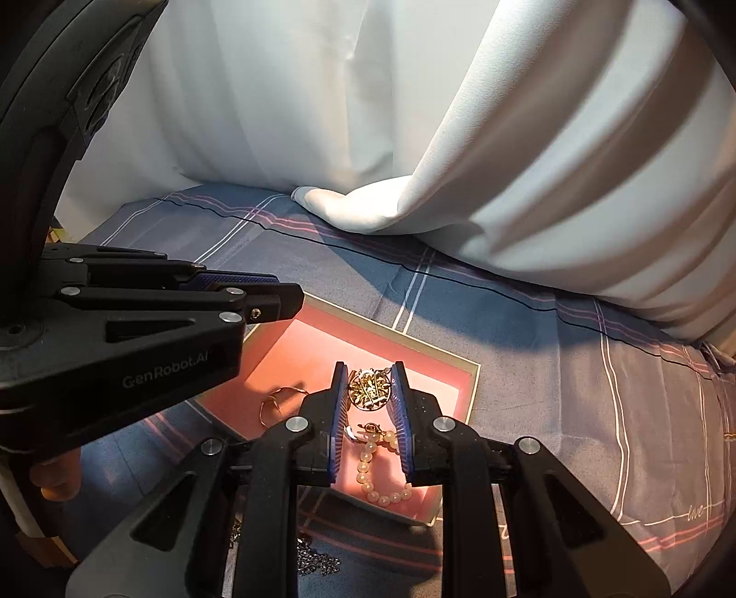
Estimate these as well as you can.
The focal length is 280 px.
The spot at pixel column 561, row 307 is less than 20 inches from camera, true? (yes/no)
Yes
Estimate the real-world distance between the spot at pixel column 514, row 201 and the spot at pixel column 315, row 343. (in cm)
About 24.7 centimeters, straight-line.
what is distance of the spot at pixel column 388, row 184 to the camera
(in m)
Its depth is about 0.305 meters.
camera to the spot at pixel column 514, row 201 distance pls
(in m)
Roughly 0.231 meters.
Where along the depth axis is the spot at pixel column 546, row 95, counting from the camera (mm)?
Approximately 137 millimeters.
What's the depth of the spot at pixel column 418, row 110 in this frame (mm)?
About 253 millimeters from the camera.
